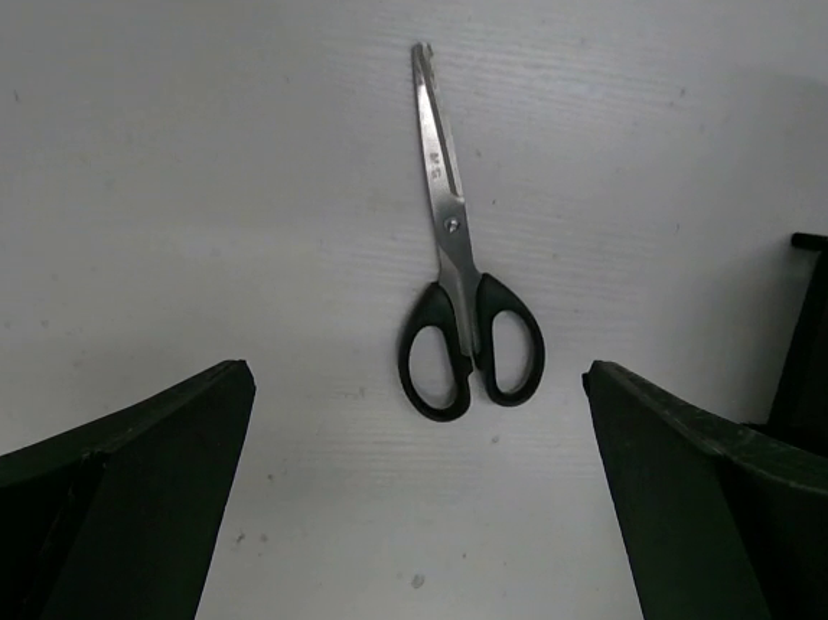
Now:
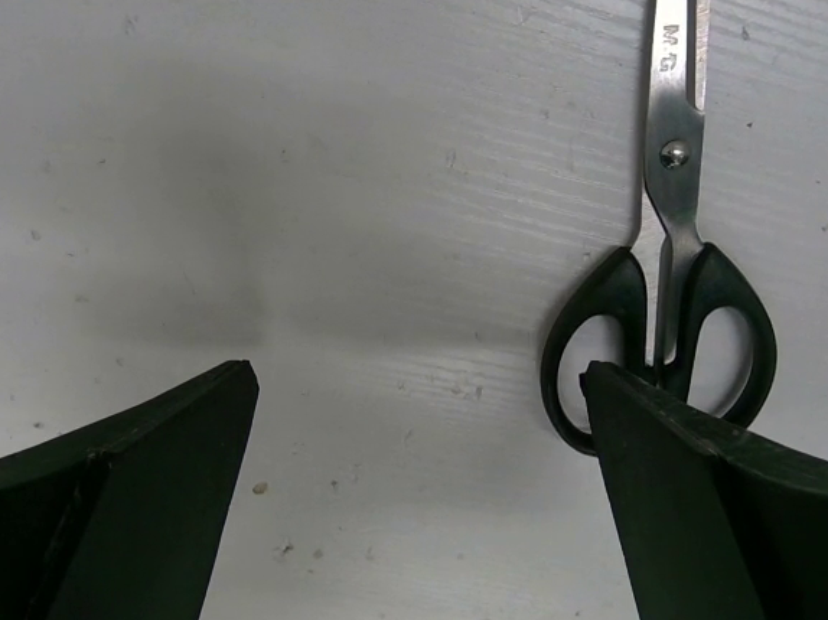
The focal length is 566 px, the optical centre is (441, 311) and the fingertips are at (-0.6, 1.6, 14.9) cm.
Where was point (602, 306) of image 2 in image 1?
[428, 320]
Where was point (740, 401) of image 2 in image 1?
[530, 375]
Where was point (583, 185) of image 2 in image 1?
[402, 248]
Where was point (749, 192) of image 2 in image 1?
[502, 240]
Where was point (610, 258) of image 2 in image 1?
[428, 290]
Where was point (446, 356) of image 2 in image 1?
[336, 370]
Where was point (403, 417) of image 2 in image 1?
[313, 418]
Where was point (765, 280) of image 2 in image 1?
[525, 291]
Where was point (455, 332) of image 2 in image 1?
[340, 352]
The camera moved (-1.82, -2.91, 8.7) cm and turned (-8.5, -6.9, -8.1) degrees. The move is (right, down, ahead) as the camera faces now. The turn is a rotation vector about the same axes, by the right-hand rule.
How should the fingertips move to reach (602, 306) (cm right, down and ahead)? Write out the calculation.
Same point in image 1: (428, 320)
Lens distortion: small
With the camera's turn undone = (428, 320) rotated by (8.5, 6.9, 8.1) degrees = (501, 239)
Parallax in x = 501 - 602 = -101 px
Pixels from centre = 501 - 441 = 60 px
Depth = (focal length × move right - pixels from centre × move ahead) / parallax = (566 × (-1.82) - 60 × 8.7) / (-101) = (-1030.12 - 522) / (-101) = -1552.12 / (-101) = 15.4 cm
Right of the camera = (x - centre x) × depth / focal length = (602 - 441) × 15.4 / 566 = 4.4 cm
Down from the camera = (y - centre y) × depth / focal length = (306 - 311) × 15.4 / 566 = -0.1 cm
From the fingertips = (right, down, depth) - fingertips = (4.4, -0.1, 15.4) - (-0.6, 1.6, 14.9) = (5.0, -1.7, 0.5) cm
Between the fingers? no
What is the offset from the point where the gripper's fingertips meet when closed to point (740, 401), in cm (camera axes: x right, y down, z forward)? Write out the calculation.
Same point in image 1: (530, 375)
Lens distortion: small
With the camera's turn undone = (530, 375) rotated by (8.5, 6.9, 8.1) degrees = (596, 308)
Parallax in x = 596 - 740 = -144 px
Pixels from centre = 596 - 441 = 155 px
Depth = (focal length × move right - pixels from centre × move ahead) / parallax = (566 × (-1.82) - 155 × 8.7) / (-144) = (-1030.12 - 1348.5) / (-144) = -2378.62 / (-144) = 16.5 cm
Right of the camera = (x - centre x) × depth / focal length = (740 - 441) × 16.5 / 566 = 8.7 cm
Down from the camera = (y - centre y) × depth / focal length = (401 - 311) × 16.5 / 566 = 2.6 cm
From the fingertips = (right, down, depth) - fingertips = (8.7, 2.6, 16.5) - (-0.6, 1.6, 14.9) = (9.3, 1.0, 1.6) cm
Between the fingers? no
